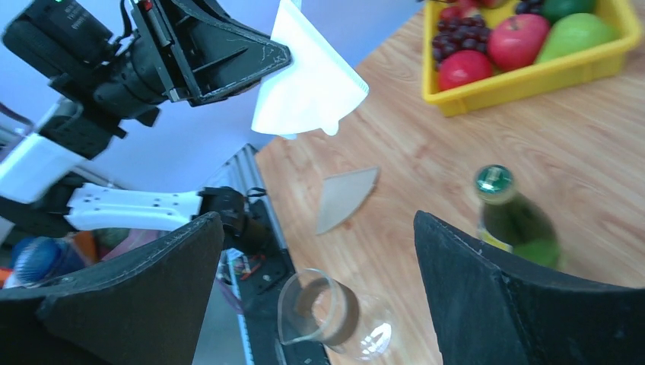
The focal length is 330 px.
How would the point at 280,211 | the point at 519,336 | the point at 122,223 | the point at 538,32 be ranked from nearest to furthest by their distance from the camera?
the point at 519,336 < the point at 538,32 < the point at 122,223 < the point at 280,211

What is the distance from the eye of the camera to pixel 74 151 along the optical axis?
360 millimetres

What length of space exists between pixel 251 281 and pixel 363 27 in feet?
1.990

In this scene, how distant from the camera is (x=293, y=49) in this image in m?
0.246

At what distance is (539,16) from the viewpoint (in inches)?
17.47

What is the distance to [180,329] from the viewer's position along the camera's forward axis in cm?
10.5

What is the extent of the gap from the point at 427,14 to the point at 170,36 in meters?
0.503

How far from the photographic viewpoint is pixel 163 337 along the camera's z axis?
9.4cm

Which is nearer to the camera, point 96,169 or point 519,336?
point 519,336

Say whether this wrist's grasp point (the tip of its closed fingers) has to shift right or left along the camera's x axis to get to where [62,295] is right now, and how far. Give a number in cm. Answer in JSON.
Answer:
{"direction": "left", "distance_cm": 4.0}

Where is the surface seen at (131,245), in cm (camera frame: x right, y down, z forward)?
(-45.3, 15.6, 78.2)

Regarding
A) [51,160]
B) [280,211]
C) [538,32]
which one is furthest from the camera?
[280,211]

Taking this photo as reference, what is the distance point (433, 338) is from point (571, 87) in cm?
37.5

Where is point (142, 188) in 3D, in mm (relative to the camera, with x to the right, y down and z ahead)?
(-444, 19, 817)

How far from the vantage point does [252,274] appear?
0.587 metres

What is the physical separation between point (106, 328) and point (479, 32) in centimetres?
58.1

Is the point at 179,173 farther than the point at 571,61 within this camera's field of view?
Yes

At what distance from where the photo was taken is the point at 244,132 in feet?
2.689

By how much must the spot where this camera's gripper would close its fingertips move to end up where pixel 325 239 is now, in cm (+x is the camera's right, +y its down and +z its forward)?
(1.7, 8.0, 39.3)

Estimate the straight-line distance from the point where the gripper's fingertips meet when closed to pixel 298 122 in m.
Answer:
0.131

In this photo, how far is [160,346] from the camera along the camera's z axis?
0.093m

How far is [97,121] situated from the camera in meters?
0.330

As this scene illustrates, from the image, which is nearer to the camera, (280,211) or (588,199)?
(588,199)

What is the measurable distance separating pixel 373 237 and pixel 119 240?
2.121 feet

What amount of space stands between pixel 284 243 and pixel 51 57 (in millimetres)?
421

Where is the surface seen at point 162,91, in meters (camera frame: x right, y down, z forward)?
(-0.143, -0.081, 0.296)

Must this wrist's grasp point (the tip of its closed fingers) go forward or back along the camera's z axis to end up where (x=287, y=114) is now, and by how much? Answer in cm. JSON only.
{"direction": "forward", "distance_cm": 11.3}
